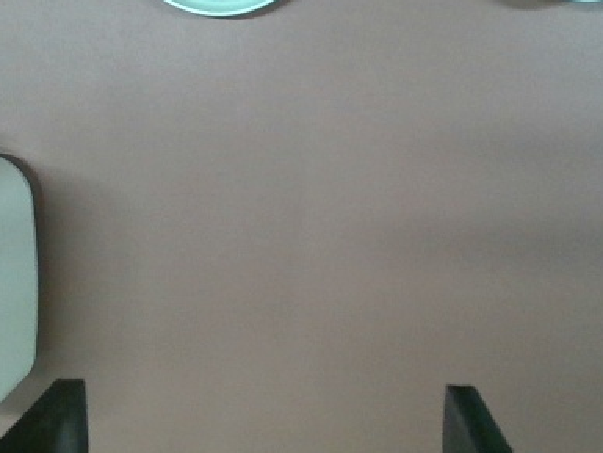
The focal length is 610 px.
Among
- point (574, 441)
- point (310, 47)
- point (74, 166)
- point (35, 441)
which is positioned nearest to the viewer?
point (35, 441)

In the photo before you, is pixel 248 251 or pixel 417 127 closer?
pixel 417 127

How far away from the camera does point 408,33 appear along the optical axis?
0.554 meters

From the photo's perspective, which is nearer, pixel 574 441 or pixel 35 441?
pixel 35 441

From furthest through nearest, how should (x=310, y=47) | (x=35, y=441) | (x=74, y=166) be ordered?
(x=74, y=166) > (x=310, y=47) > (x=35, y=441)

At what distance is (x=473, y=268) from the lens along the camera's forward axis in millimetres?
607

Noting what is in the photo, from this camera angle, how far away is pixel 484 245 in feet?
1.969

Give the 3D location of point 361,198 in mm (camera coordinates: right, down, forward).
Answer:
(58, -28, 597)

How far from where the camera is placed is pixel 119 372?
66.3 cm

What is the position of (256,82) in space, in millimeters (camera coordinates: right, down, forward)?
(-44, -138, 575)

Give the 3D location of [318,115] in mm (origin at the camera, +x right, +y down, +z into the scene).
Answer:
(16, -107, 579)

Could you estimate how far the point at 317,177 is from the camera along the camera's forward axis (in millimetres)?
595

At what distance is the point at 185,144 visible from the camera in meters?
0.595

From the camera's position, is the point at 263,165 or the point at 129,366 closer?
the point at 263,165

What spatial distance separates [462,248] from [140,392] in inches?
14.76

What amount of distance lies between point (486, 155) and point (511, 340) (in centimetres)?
19.2

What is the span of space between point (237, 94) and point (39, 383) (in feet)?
1.258

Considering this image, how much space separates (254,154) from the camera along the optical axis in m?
0.593

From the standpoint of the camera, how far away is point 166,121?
23.23 inches

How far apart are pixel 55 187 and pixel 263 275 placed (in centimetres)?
22.9

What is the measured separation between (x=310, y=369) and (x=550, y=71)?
0.379 m

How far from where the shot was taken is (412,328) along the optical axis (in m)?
0.627

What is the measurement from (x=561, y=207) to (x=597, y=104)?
4.05 inches
